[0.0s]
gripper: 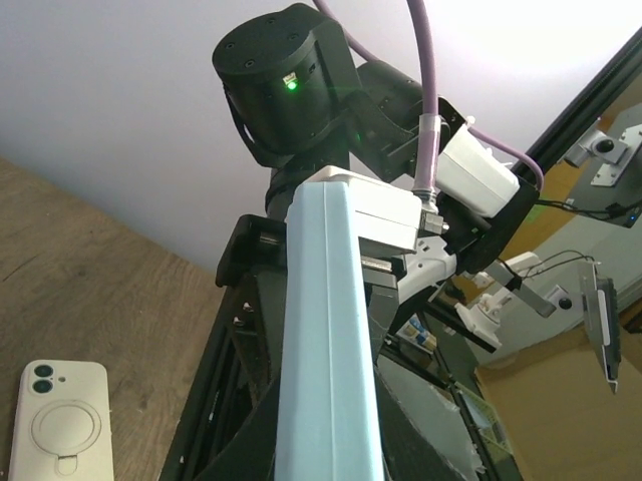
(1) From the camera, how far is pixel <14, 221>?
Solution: Around 0.533 meters.
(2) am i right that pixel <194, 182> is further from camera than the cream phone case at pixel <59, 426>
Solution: yes
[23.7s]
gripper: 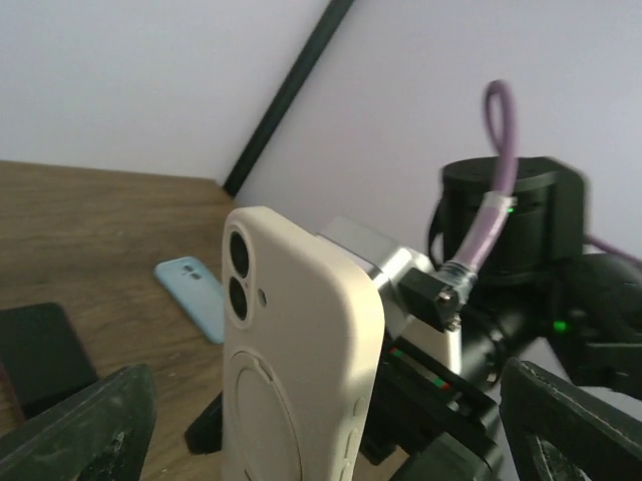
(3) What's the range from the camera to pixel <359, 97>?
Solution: Looks like 0.771 meters.
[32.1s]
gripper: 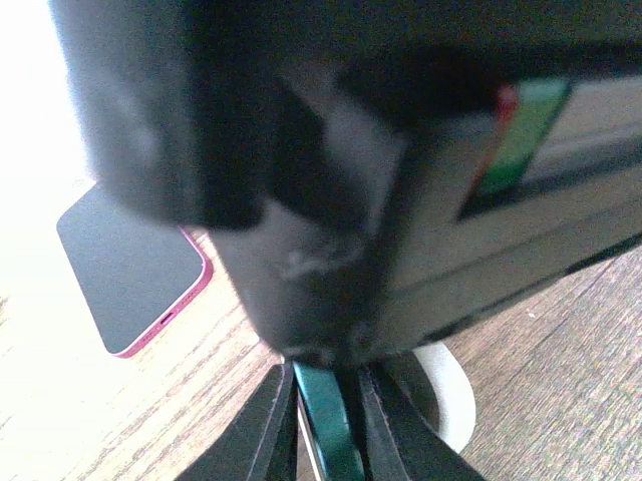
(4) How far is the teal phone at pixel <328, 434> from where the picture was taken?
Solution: The depth is 0.078 meters.
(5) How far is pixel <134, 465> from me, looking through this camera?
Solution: It's about 0.174 meters away.
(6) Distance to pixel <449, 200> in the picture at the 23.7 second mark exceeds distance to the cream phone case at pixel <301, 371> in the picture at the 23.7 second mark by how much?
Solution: Around 0.093 meters, I think.
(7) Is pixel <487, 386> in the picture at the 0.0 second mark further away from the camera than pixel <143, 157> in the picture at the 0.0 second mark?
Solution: yes
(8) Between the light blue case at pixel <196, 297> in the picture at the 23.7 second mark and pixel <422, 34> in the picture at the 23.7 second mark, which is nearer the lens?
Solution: That would be the light blue case at pixel <196, 297> in the picture at the 23.7 second mark.
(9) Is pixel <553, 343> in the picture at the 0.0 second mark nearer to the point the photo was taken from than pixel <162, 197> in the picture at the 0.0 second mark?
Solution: no
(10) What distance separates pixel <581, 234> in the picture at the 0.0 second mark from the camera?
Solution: I'd say 3.028 meters.
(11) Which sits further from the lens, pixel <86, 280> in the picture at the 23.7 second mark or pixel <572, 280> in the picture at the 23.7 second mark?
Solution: Pixel <86, 280> in the picture at the 23.7 second mark is farther.
